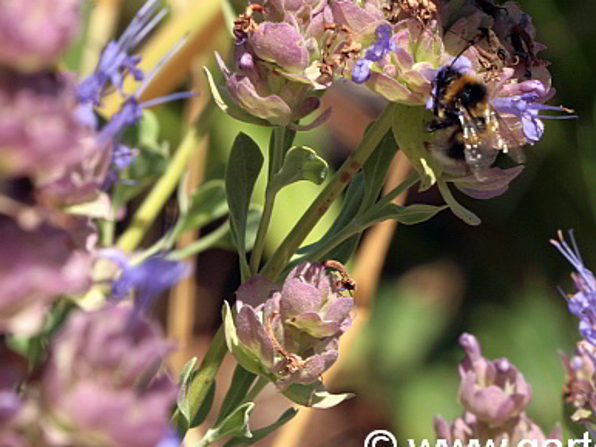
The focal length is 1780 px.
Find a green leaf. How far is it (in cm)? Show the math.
Position in the image: (241, 185)
Opposite edges: (238, 253), (246, 134)
Span in pixels = sqrt((246 - 238)^2 + (253 - 134)^2) = 119 px
Real span ≈ 1.5 cm
Distance = focal length * real span / span in pixels = 1780 * 1.5 / 119 = 22.4 cm
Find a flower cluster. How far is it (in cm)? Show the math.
Position in the image: (389, 56)
Opposite edges: (241, 16), (553, 108)
Span in pixels = sqrt((553 - 241)^2 + (108 - 16)^2) = 325 px
Real span ≈ 3.8 cm
Distance = focal length * real span / span in pixels = 1780 * 3.8 / 325 = 20.8 cm
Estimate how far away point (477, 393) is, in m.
0.24
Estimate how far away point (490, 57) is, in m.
0.21
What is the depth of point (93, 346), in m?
0.17
